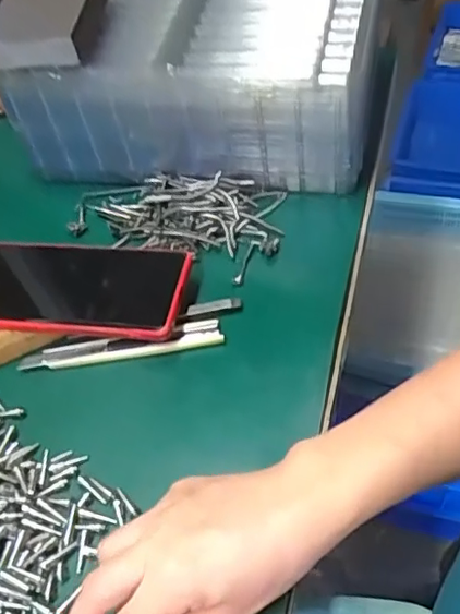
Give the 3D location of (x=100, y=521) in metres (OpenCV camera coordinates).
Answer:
(-0.076, 0.126, 0.373)

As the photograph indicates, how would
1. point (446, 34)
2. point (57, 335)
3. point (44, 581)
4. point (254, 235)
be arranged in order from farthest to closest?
point (446, 34) > point (254, 235) > point (57, 335) > point (44, 581)

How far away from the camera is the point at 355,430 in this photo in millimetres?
340

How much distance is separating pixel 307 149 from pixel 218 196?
0.077 metres

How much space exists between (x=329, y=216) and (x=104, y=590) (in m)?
0.339

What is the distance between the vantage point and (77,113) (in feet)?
1.648

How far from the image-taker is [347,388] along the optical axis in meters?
0.785

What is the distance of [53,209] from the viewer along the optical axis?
2.311ft

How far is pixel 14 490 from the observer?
0.388m

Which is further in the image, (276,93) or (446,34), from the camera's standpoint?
(446,34)

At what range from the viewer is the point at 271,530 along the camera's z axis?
300 mm

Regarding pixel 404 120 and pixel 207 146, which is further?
pixel 404 120

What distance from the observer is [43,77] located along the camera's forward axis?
0.488 m

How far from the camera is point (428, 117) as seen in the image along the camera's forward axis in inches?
54.38

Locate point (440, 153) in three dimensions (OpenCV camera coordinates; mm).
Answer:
(429, -310, 1352)

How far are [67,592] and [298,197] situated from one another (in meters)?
0.338

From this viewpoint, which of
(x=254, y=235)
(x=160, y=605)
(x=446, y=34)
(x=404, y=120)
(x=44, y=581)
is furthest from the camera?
(x=446, y=34)

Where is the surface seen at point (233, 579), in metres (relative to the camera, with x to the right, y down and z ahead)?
(0.002, 0.125, 0.289)

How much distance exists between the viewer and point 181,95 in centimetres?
47.8

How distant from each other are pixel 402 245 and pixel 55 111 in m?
0.491

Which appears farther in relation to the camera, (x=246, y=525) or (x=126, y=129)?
(x=126, y=129)

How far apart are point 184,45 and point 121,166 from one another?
4.18 inches

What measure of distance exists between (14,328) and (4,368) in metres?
0.028
